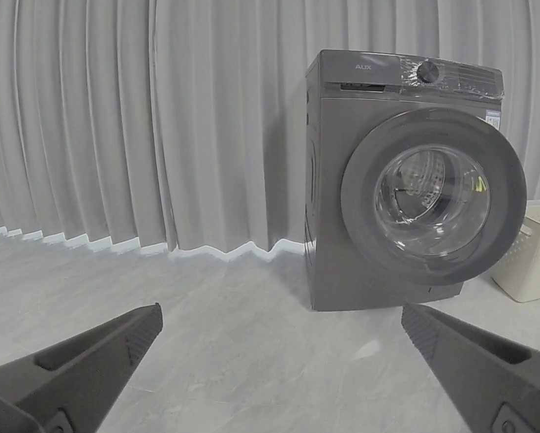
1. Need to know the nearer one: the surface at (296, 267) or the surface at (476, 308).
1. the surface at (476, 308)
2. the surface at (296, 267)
1.
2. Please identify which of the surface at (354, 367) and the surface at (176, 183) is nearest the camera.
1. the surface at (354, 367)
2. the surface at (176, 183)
1.
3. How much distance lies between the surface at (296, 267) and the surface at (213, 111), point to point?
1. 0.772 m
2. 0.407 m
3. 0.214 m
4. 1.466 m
1.
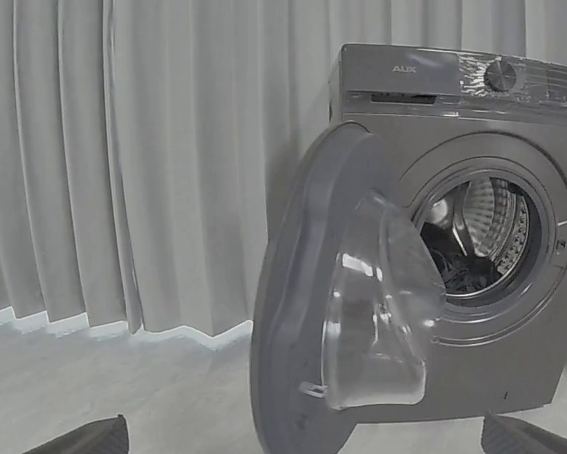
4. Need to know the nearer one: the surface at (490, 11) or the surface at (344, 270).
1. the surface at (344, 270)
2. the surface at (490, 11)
1.
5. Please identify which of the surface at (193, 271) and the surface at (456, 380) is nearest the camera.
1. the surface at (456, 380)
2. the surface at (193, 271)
1.
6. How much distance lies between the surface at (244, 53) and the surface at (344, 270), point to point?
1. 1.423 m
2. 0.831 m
2.
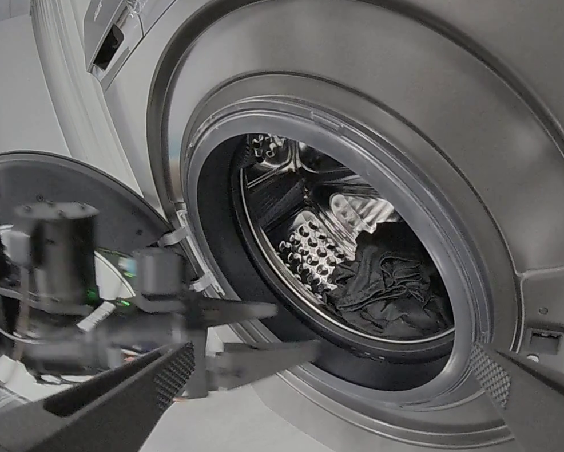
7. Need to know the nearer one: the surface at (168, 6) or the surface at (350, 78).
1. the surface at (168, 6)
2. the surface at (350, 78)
2.
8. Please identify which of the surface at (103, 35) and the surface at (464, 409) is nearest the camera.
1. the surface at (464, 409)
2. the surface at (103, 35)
1.
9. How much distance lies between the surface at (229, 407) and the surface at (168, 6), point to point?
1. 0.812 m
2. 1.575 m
1.
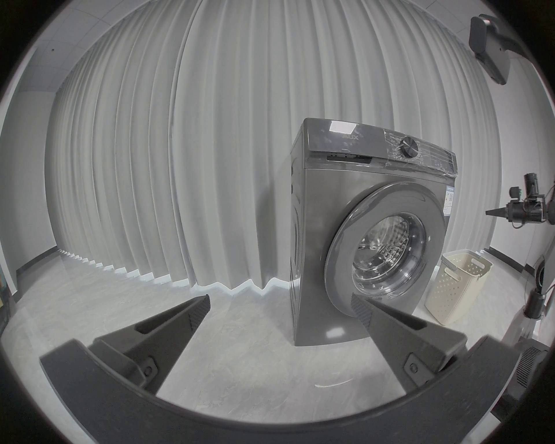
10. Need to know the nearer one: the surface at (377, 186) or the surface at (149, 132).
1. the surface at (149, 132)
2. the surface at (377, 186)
2.
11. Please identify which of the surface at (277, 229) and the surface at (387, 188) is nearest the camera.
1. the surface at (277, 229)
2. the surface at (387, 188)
2.
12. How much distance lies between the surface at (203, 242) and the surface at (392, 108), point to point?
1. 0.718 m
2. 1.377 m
2.
